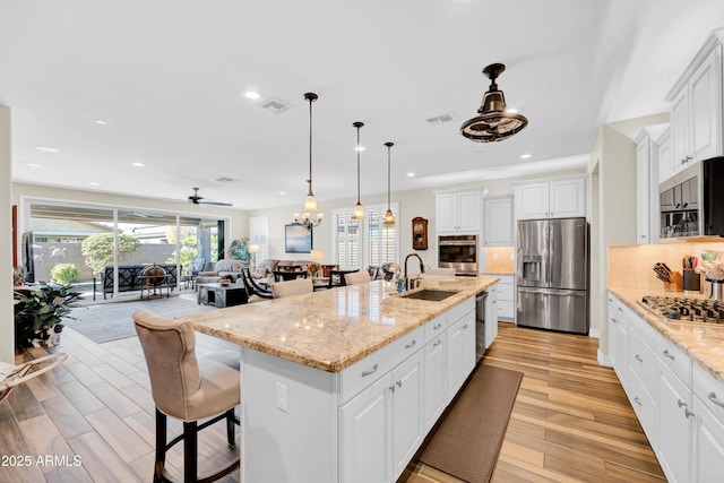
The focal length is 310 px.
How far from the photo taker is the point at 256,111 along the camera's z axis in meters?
3.07

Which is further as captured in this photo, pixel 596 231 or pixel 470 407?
pixel 596 231

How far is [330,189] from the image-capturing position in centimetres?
722

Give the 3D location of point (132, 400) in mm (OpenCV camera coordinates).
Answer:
(-2040, 1420, 2760)

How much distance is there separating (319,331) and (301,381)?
1.13 feet

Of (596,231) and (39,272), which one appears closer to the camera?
(596,231)

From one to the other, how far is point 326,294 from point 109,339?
3778mm

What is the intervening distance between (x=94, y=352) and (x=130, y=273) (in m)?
4.79

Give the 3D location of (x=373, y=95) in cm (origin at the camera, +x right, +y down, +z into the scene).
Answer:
(11, -130, 277)

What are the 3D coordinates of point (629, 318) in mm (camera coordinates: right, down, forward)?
(2146, 617, 2486)

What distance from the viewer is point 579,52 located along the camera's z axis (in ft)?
7.03

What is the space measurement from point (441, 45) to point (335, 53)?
728 millimetres

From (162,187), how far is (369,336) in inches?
280

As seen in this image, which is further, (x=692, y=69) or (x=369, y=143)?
(x=369, y=143)

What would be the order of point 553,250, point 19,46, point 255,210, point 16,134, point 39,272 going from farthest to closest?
point 255,210
point 39,272
point 553,250
point 16,134
point 19,46

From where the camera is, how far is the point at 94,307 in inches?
276

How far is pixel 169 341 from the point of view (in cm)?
142

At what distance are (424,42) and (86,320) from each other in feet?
23.4

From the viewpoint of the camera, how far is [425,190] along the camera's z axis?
702cm

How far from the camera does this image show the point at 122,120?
10.8 feet

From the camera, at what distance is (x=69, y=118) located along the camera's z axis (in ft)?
10.6

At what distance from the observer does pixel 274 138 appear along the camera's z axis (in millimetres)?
3855

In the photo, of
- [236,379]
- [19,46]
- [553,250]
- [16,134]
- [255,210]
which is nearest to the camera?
[236,379]
